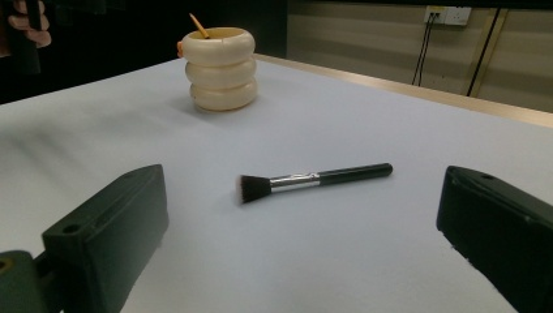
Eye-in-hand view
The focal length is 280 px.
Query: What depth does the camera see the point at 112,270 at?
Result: ~2.5 in
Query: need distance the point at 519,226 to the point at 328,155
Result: ~9.7 in
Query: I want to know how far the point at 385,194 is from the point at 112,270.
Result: ~9.1 in
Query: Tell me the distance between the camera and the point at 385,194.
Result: ~9.9 in
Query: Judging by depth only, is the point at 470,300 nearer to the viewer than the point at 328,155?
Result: Yes
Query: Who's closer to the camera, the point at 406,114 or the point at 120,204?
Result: The point at 120,204
